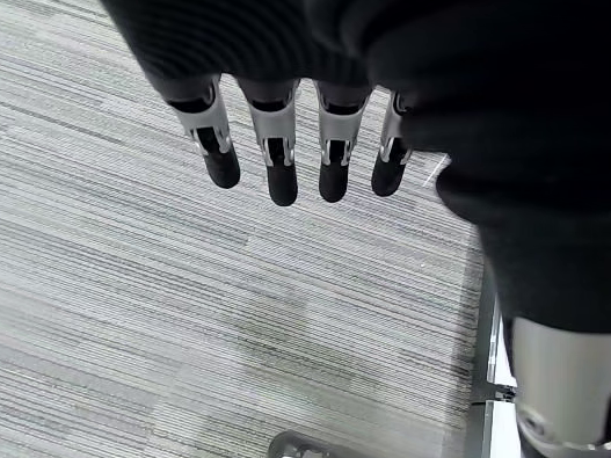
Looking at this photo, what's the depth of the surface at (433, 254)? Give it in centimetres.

Roughly 64.7 centimetres

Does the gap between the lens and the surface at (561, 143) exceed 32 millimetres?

Yes

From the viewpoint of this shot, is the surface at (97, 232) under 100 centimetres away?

Yes

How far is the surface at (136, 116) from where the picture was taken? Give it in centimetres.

Roughly 70.8 centimetres

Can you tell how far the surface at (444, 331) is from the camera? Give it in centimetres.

Roughly 58.8 centimetres

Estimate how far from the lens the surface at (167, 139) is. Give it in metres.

Roughly 0.690 metres

